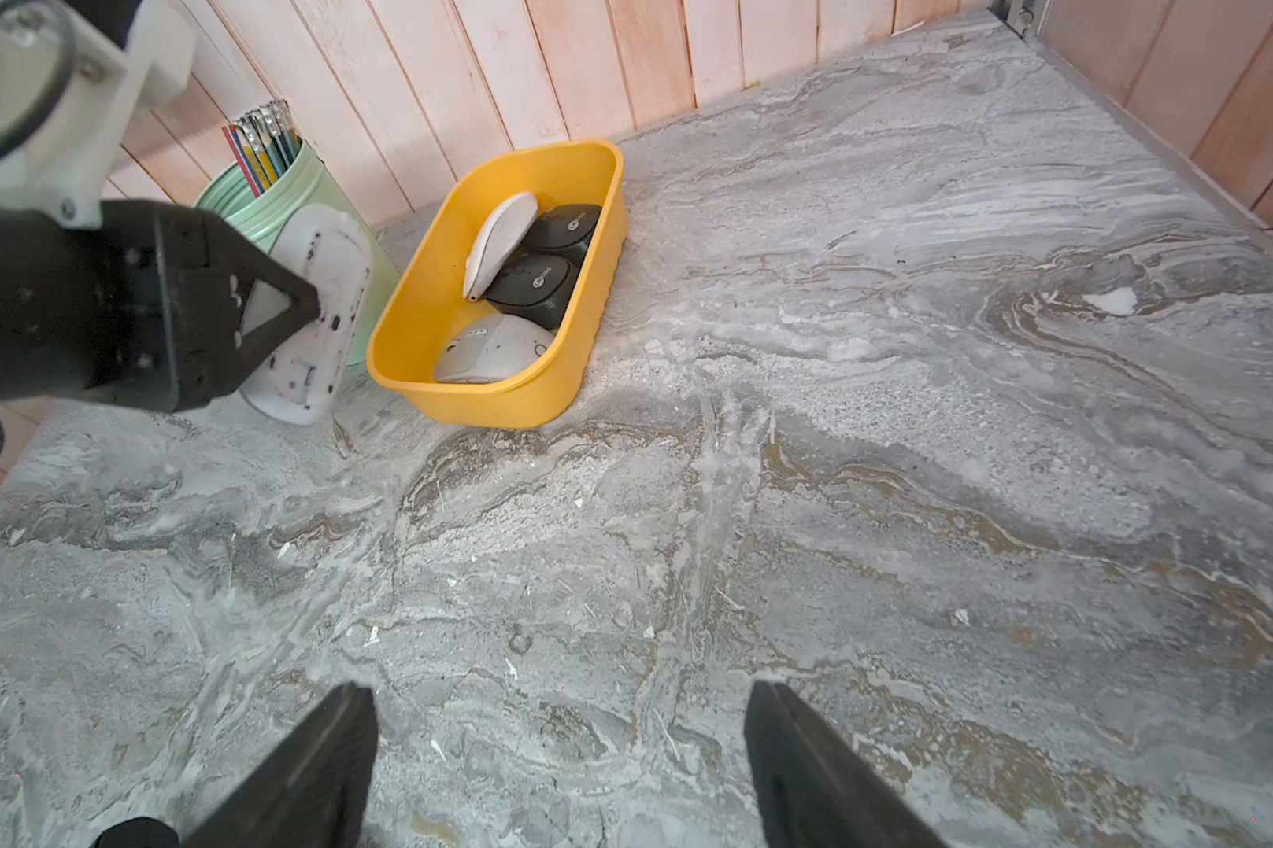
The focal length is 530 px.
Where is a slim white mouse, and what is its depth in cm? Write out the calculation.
Location: (503, 230)
Endpoints: (464, 286), (530, 192)
Apparent span = √((530 - 464)² + (286 - 192)²) = 115 px
Physical span ≈ 9.6 cm
Distance = focal length × physical span / apparent span = 530 × 9.6 / 115 = 44.2 cm
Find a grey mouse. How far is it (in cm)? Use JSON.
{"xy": [503, 342], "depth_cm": 38.3}
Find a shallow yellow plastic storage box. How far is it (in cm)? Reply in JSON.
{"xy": [571, 171], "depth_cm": 45.9}
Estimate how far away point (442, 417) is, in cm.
39.4
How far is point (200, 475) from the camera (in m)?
0.490
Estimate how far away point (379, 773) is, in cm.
29.2
